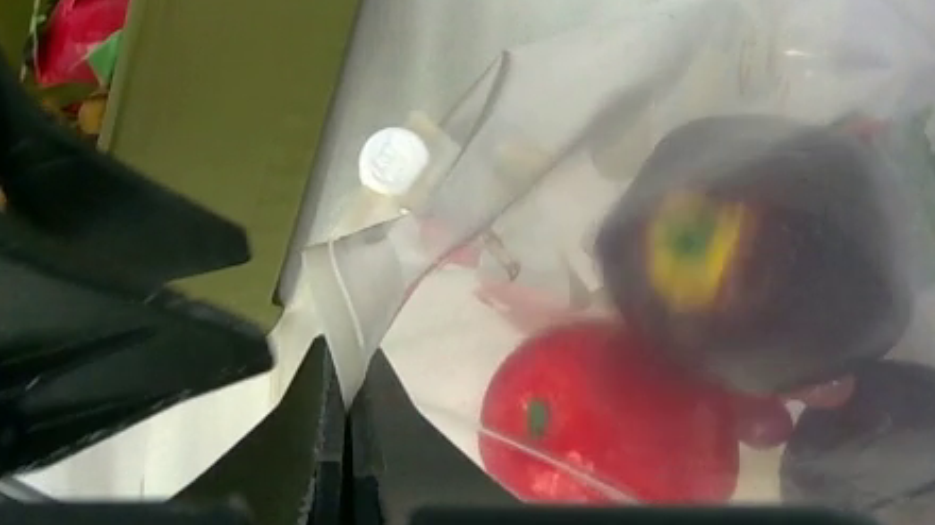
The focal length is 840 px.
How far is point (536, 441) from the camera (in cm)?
27.4
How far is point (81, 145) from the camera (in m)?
0.28
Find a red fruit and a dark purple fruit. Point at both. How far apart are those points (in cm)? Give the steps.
Red fruit: at (587, 400), depth ≈ 27.8 cm
Dark purple fruit: at (753, 256), depth ≈ 29.4 cm
Difference in the image plane ≈ 8.0 cm
Depth difference = 29.4 - 27.8 = 1.6 cm
Total distance = √(difference in the image plane² + depth difference²) = √(8.0² + 1.6²) = 8.2 cm
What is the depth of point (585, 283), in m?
0.31
